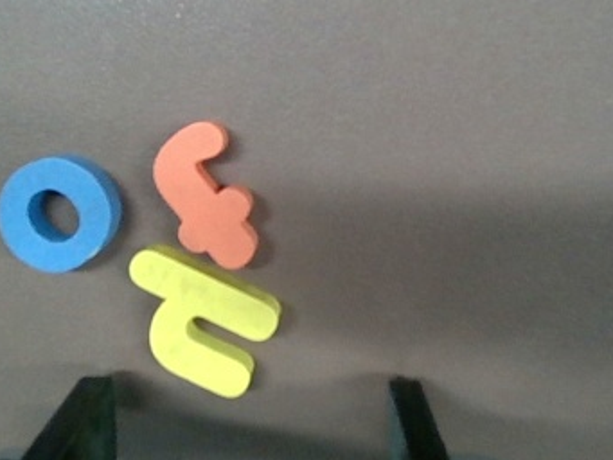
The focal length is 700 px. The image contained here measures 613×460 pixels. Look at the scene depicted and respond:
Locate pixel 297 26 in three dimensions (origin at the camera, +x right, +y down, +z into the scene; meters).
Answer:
(-0.002, -0.043, 0.144)

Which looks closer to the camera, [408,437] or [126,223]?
[408,437]

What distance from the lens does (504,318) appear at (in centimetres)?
15.4

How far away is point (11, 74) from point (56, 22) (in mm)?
15

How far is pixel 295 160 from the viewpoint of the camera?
15.0 cm

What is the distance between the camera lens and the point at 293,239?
15.3 centimetres

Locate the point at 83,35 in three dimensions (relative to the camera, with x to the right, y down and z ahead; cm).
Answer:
(-4.8, -4.2, 14.7)

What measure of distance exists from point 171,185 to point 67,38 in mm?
40

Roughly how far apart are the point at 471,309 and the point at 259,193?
53 millimetres

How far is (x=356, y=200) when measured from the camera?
15.1 cm

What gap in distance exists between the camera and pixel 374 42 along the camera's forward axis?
0.471 ft

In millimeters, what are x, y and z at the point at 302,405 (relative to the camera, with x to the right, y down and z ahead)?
(-1, 39, 161)

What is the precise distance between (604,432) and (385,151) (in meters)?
0.079

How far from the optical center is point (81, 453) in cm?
13.9

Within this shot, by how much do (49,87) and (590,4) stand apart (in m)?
0.117

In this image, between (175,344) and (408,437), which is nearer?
(408,437)

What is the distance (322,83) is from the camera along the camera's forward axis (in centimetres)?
14.6

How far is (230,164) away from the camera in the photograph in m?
0.151

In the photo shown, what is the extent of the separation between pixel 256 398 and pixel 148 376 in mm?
25

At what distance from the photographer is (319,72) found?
0.478 feet
